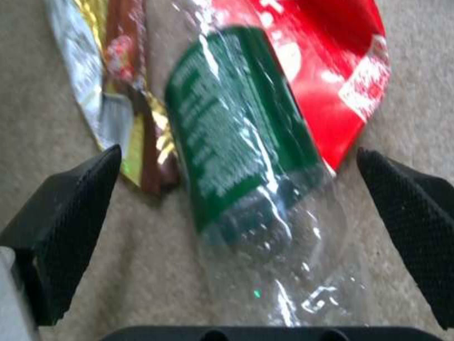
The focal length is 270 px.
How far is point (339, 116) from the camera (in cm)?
14.8
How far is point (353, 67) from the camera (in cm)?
15.5
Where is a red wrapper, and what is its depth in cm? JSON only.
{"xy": [331, 36], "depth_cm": 16.3}
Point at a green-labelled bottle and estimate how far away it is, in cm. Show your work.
Pixel: (237, 137)
Opposite edges: (181, 163), (310, 135)
Apparent size = √((310 − 181)² + (163 − 135)²) = 132 px
Real size ≈ 5.3 cm
Depth = focal length × real size ÷ apparent size = 270 × 5.3 ÷ 132 = 10.8 cm
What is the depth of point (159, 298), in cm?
13.0
